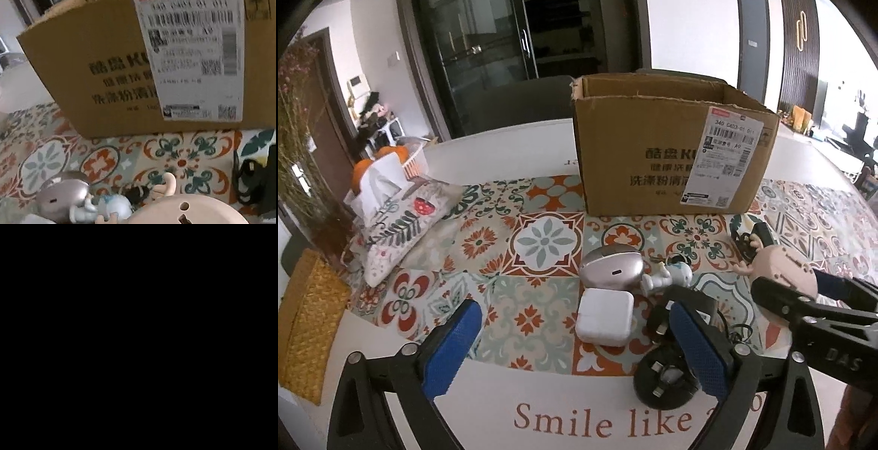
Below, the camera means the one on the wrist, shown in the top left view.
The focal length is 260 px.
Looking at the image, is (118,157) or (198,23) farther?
(118,157)

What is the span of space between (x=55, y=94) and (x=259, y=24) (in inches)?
7.92

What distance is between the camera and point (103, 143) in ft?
0.957

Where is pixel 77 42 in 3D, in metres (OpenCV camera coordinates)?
(-0.051, -0.060, 0.208)

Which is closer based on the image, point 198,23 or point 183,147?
point 198,23

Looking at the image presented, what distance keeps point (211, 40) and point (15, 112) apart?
0.444 meters

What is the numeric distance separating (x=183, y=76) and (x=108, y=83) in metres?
0.069

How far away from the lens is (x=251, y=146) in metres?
0.211

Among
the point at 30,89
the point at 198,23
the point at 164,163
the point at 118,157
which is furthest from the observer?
the point at 30,89

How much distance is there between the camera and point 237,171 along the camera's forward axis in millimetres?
192

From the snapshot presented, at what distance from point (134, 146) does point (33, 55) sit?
0.140 meters

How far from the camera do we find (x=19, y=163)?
332 millimetres

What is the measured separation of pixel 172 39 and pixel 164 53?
0.014m

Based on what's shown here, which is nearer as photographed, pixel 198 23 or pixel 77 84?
pixel 198 23

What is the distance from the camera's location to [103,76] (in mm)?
227

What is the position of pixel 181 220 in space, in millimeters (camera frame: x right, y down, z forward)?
(18, 46, 102)

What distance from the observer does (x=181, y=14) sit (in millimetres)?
167

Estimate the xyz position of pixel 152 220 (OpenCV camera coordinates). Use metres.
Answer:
(0.006, 0.047, 0.104)

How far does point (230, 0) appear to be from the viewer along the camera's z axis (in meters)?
0.149

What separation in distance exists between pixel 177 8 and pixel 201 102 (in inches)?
3.34

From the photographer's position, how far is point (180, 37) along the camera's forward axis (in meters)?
0.180

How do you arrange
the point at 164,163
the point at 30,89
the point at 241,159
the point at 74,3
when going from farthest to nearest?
the point at 30,89
the point at 74,3
the point at 164,163
the point at 241,159

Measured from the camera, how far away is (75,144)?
12.32 inches
